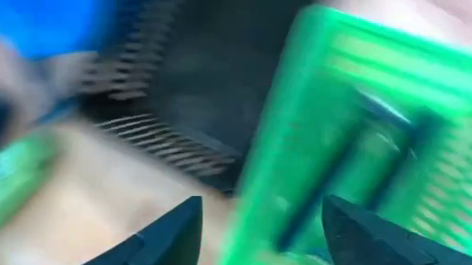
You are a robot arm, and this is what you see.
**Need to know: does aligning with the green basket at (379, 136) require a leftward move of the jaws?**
Nope.

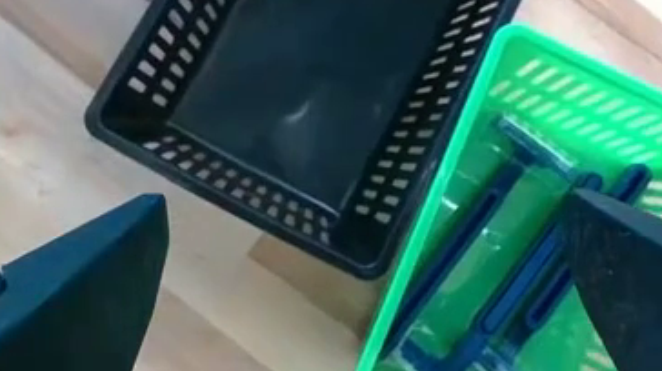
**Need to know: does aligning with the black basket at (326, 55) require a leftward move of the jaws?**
Yep.

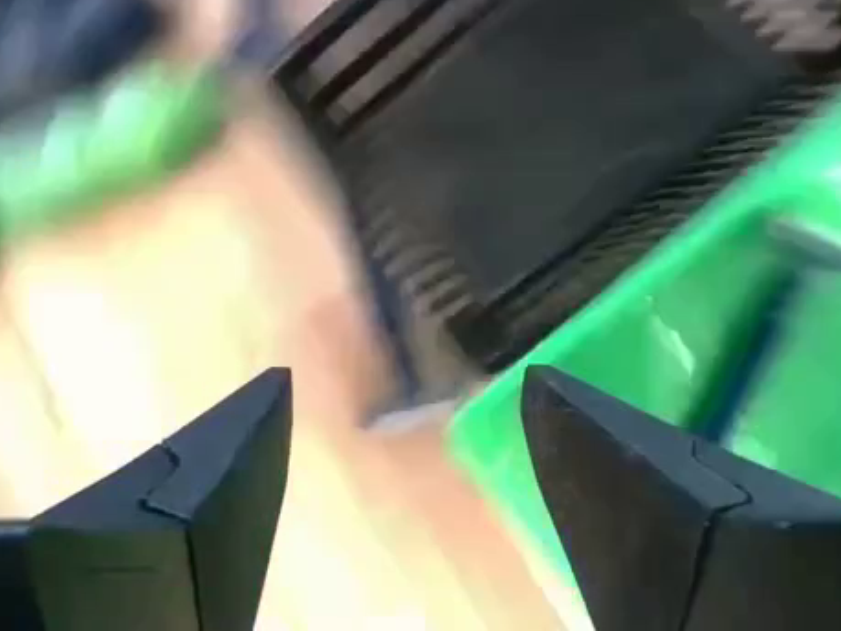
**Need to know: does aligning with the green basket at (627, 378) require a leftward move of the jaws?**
Nope.

